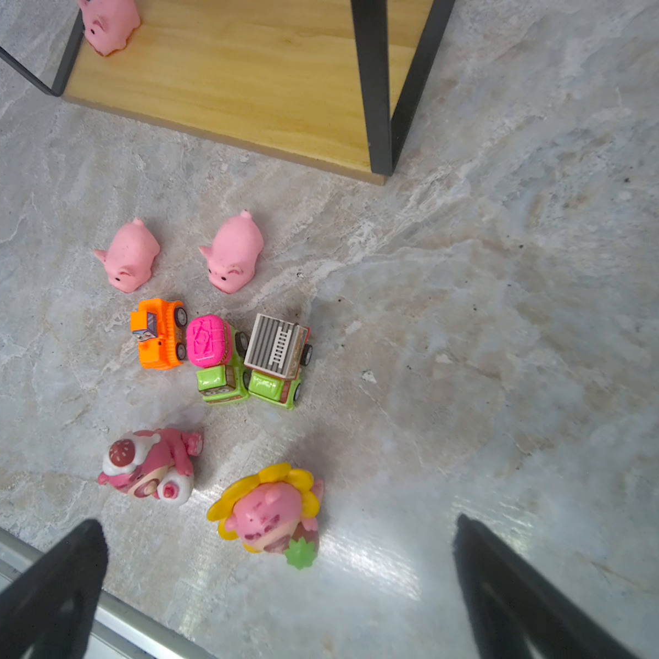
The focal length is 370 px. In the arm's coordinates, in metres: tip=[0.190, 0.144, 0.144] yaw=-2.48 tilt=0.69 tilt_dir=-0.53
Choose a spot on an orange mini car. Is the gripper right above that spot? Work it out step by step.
Orange mini car: pixel (160, 319)
Where the gripper would land: (343, 456)
Offset right in the image ~ -0.114 m
Offset up in the image ~ 0.082 m
Image right, in the arm's axes = (cos(yaw), sin(yaw)) = (cos(-2.48), sin(-2.48)) = (-0.789, -0.614)
Image up, in the arm's axes = (-sin(yaw), cos(yaw)) = (0.614, -0.789)
Move = offset right * image right + offset up * image up = -0.114 * (-0.789, -0.614) + 0.082 * (0.614, -0.789) = (0.140, 0.005) m
Target = tip + move = (0.190, 0.144) + (0.140, 0.005) = (0.330, 0.149) m
Length of the move = sqrt(0.140**2 + 0.005**2) = 0.140 m
Lined up (within 0.02 m)? 0.140 >= 0.02, so no
